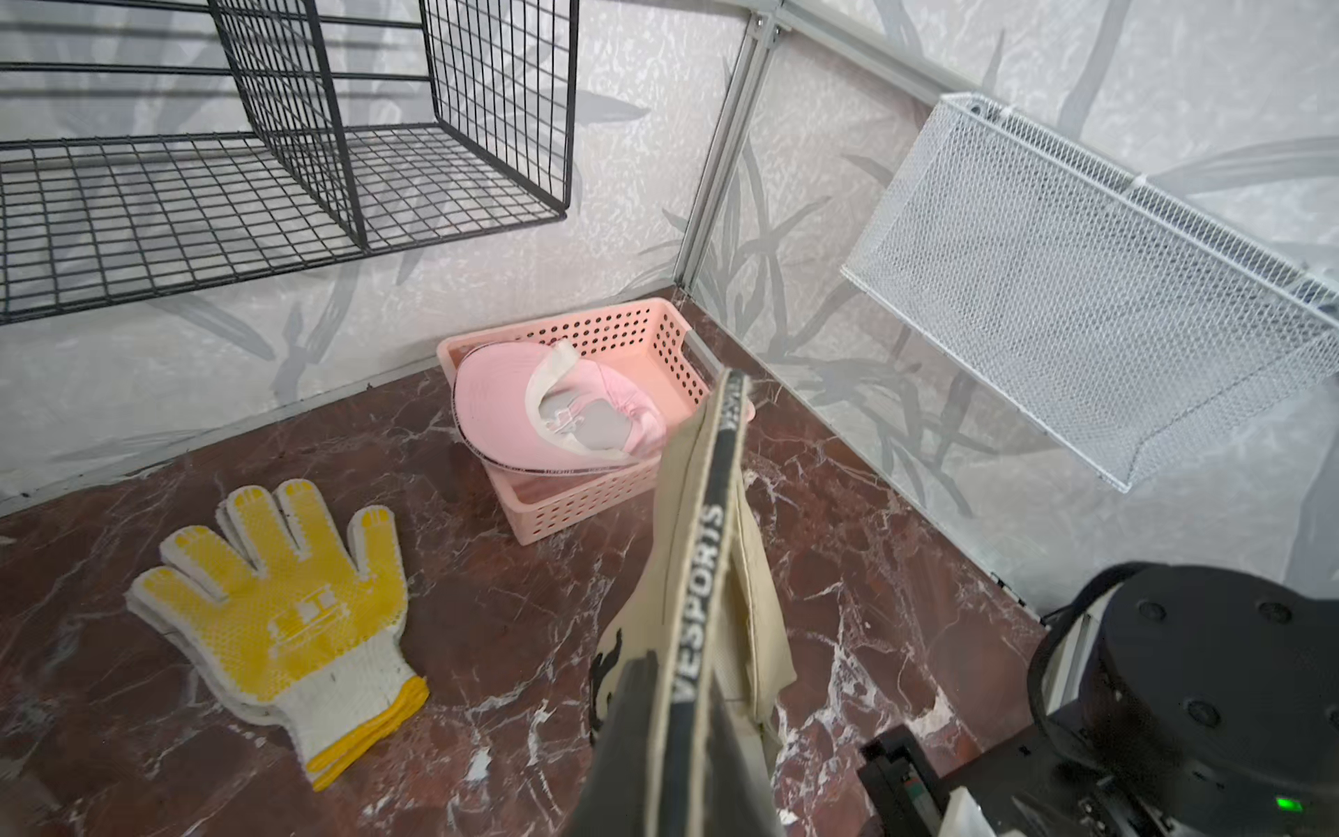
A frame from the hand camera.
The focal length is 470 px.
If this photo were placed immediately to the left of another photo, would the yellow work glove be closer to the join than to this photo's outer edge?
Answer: No
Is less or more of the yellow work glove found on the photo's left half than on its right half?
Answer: More
